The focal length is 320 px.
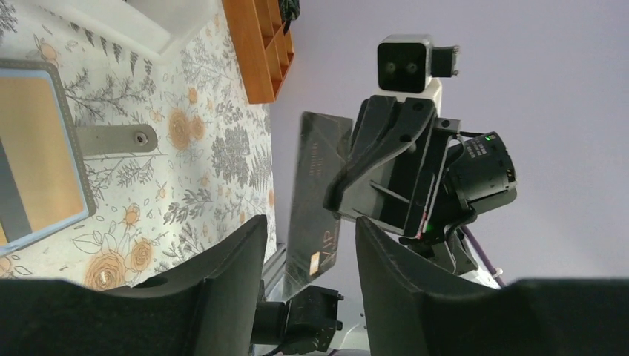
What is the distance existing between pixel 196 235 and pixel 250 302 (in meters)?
0.299

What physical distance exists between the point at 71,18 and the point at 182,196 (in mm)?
199

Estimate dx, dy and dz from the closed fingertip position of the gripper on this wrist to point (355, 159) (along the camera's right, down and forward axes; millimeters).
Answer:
(27, -33, 51)

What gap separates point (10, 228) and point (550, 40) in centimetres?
88.4

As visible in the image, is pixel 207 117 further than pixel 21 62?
Yes

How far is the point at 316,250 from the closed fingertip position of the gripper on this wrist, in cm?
2.2

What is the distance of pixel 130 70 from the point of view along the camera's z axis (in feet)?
0.916

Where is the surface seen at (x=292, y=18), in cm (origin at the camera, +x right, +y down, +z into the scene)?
(-4.9, -34.1, 66.5)

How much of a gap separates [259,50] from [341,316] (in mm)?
431

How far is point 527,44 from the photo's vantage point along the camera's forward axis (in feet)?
2.216

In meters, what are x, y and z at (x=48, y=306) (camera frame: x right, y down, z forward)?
(-0.027, 0.013, 0.032)

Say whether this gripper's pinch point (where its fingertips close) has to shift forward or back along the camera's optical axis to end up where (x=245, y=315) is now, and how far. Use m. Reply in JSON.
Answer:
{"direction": "back", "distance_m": 0.045}

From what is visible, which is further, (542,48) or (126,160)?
(542,48)

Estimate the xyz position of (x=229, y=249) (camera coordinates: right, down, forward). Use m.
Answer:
(-0.027, 0.021, 0.101)

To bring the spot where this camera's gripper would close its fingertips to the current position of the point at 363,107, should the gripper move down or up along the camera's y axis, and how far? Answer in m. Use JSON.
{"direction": "up", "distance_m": 0.078}

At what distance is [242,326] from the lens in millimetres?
100

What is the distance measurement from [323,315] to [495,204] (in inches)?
10.75

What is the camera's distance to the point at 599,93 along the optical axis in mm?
655

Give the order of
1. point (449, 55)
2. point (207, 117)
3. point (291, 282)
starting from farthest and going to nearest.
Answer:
point (207, 117)
point (449, 55)
point (291, 282)

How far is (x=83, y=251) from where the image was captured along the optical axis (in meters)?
0.225

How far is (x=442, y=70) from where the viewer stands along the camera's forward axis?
255 mm

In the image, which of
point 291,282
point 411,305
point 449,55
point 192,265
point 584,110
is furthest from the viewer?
point 584,110

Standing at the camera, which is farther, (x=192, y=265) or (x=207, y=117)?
(x=207, y=117)

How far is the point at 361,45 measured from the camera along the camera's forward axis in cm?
73.7

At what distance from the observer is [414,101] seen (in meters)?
0.235

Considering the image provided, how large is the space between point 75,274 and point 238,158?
0.323 meters

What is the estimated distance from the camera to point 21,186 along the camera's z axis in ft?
0.573
